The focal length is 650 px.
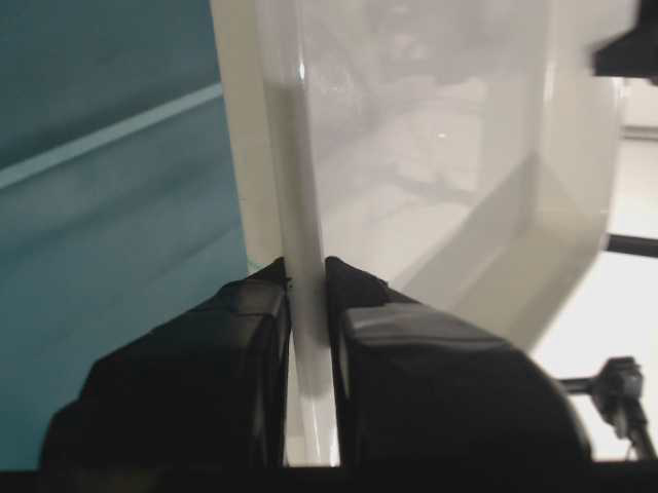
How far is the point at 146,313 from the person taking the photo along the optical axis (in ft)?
2.04

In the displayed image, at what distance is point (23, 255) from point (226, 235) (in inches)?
9.41

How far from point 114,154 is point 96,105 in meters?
0.04

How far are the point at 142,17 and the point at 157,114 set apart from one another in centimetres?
8.3

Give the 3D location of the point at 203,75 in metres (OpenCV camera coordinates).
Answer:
(-0.110, -0.162, 0.632)

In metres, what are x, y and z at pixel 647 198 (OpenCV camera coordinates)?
(0.619, -0.082, 1.221)

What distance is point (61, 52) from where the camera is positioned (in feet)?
1.64

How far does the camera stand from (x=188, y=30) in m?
0.61

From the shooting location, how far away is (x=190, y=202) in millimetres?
646

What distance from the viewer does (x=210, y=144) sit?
2.150ft

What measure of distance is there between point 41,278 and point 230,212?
0.23 metres

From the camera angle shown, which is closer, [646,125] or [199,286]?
[199,286]

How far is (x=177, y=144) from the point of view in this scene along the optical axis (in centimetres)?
61.9

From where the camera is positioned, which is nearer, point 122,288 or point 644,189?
point 122,288

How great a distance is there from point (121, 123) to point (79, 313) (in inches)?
6.54

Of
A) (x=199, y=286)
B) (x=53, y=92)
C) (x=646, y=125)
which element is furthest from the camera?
(x=646, y=125)

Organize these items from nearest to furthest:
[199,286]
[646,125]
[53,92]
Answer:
1. [53,92]
2. [199,286]
3. [646,125]

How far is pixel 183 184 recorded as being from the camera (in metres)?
0.63

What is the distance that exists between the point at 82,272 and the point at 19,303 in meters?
0.06

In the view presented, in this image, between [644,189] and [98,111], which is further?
[644,189]

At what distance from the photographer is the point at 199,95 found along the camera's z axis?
0.63 metres

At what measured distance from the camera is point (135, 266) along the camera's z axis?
1.968 feet

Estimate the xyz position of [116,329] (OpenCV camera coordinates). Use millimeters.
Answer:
(-181, 79, 592)
